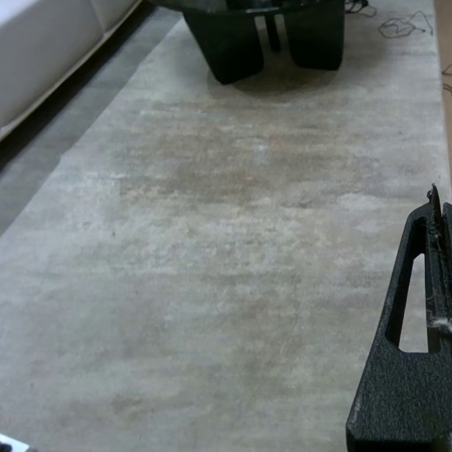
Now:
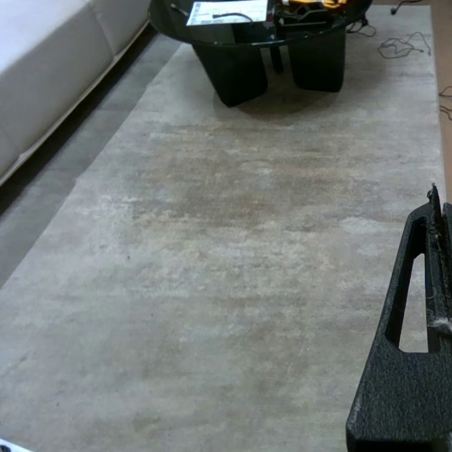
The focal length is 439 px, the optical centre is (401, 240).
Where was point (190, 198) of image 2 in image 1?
[180, 175]
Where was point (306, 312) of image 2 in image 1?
[301, 290]
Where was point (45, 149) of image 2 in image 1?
[30, 126]
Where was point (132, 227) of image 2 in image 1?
[118, 204]
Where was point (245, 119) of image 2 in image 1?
[241, 96]
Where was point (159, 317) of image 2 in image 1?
[144, 294]
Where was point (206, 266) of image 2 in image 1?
[195, 243]
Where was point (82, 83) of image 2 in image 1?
[69, 58]
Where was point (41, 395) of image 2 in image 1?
[14, 375]
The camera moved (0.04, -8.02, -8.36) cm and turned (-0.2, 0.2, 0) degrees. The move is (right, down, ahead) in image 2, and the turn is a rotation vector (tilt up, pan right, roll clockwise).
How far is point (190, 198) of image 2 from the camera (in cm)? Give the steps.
In image 1: (180, 175)
Lens distortion: small
Corrected for the turn = (180, 175) rotated by (0.2, -0.2, 0) degrees = (178, 173)
Shift in y = 173 − 198 = -25 px
Pixels from centre = 173 − 240 = -67 px
Depth = (focal length × move down − pixels from centre × move ahead) ÷ shift = (439 × (-8.02) − (-67) × (-8.36)) ÷ (-25) = (-3520.78 − 560.12) ÷ (-25) = -4080.9 ÷ (-25) = 163.2 cm
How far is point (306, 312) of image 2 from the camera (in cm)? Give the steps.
In image 1: (301, 290)
Lens distortion: small
Corrected for the turn = (301, 290) rotated by (0.2, -0.2, 0) degrees = (299, 288)
Shift in y = 288 − 312 = -24 px
Pixels from centre = 288 − 240 = 48 px
Depth = (focal length × move down − pixels from centre × move ahead) ÷ shift = (439 × (-8.02) − 48 × (-8.36)) ÷ (-24) = (-3520.78 − (-401.28)) ÷ (-24) = -3119.5 ÷ (-24) = 130.0 cm
